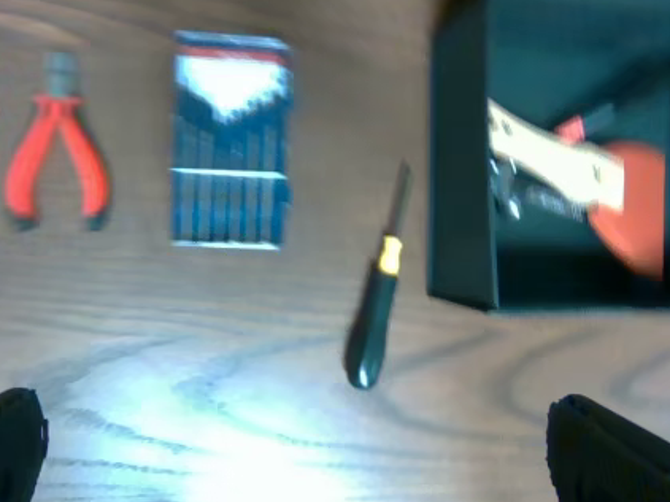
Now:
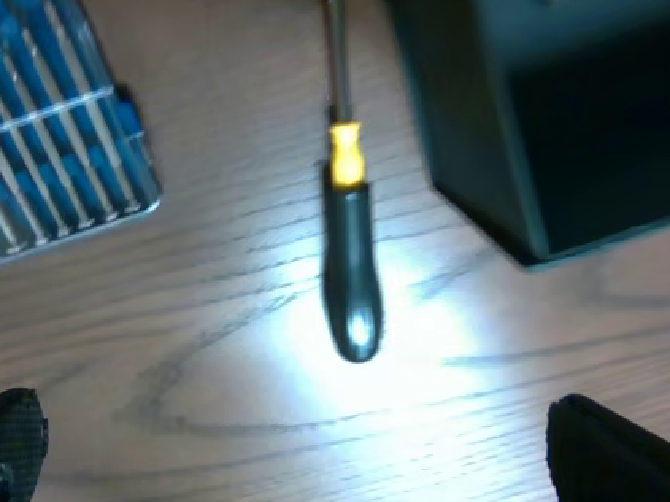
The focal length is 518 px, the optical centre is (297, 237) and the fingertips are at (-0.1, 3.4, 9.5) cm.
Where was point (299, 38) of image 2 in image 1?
[380, 193]
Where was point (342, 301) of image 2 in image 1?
[362, 344]
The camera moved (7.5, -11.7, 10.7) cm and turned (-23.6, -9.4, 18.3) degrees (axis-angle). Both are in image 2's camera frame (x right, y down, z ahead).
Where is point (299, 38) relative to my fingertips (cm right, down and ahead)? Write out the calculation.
Match in image 1: (380, 193)
Lens distortion: small
Without the rotation = (380, 193) rotated by (23.6, 9.4, -18.3) degrees = (429, -93)
Shift in y = -93 − 38 = -131 px
Pixels from centre = -93 − 237 = -330 px
Depth = (focal length × move down − pixels from centre × move ahead) ÷ shift = (518 × (-11.7) − (-330) × 10.7) ÷ (-131) = (-6060.6 − (-3531)) ÷ (-131) = -2529.6 ÷ (-131) = 19.3 cm
Right of the camera = (x − centre x) × depth ÷ focal length = (299 − 297) × 19.3 ÷ 518 = 0.1 cm
Down from the camera = (y − centre y) × depth ÷ focal length = (38 − 237) × 19.3 ÷ 518 = -7.4 cm
Offset = (right, down, depth) − fingertips = (0.1, -7.4, 19.3) − (-0.1, 3.4, 9.5) = (0.2, -10.8, 9.8) cm
Between the fingers? no
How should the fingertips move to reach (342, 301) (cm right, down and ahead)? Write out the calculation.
Match in image 1: (362, 344)
Lens distortion: small
Without the rotation = (362, 344) rotated by (23.6, 9.4, -18.3) degrees = (449, 89)
Shift in y = 89 − 301 = -212 px
Pixels from centre = 89 − 237 = -148 px
Depth = (focal length × move down − pixels from centre × move ahead) ÷ shift = (518 × (-11.7) − (-148) × 10.7) ÷ (-212) = (-6060.6 − (-1583.6)) ÷ (-212) = -4477 ÷ (-212) = 21.1 cm
Right of the camera = (x − centre x) × depth ÷ focal length = (342 − 297) × 21.1 ÷ 518 = 1.8 cm
Down from the camera = (y − centre y) × depth ÷ focal length = (301 − 237) × 21.1 ÷ 518 = 2.6 cm
Offset = (right, down, depth) − fingertips = (1.8, 2.6, 21.1) − (-0.1, 3.4, 9.5) = (1.9, -0.8, 11.6) cm
Between the fingers? no
